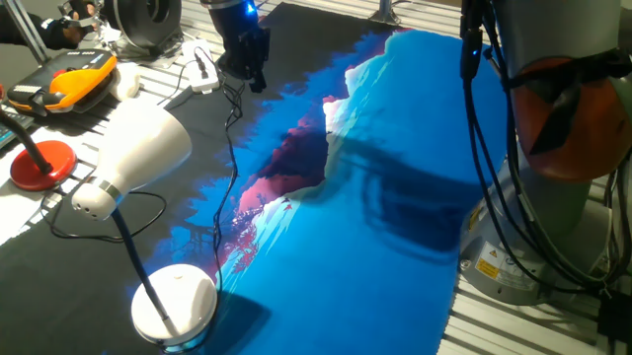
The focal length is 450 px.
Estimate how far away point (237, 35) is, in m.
0.744
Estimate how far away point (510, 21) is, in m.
0.493
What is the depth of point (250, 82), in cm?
81.3
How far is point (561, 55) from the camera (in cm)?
46.5
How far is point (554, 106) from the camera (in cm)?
48.2
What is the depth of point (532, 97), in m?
0.496
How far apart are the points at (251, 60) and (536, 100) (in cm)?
46.8
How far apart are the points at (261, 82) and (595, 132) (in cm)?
55.3
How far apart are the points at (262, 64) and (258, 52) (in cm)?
2.9
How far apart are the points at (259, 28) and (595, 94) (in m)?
0.533
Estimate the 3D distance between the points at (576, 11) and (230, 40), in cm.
49.4
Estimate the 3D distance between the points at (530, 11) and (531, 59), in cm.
4.9
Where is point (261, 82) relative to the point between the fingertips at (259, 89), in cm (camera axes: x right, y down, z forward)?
0.4, -1.2, -0.5
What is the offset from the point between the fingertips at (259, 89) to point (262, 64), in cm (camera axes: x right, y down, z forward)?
0.9, -3.9, -2.9
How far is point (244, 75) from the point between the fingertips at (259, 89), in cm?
6.9
